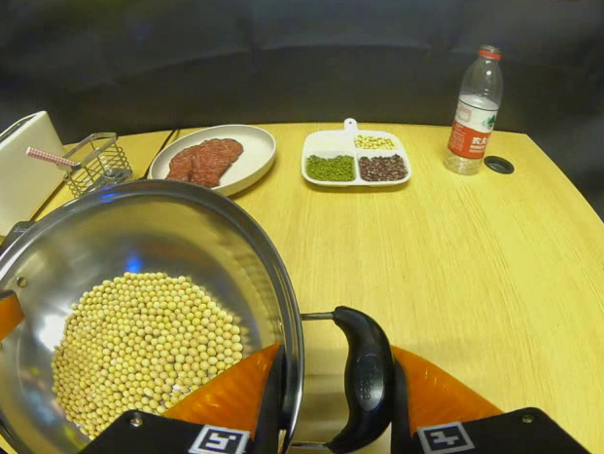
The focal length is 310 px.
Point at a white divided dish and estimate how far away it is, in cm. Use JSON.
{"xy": [330, 143], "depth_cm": 48.6}
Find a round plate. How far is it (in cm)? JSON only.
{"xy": [266, 148], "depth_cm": 47.8}
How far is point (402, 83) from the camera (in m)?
0.50
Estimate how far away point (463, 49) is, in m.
0.43
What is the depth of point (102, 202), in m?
0.21
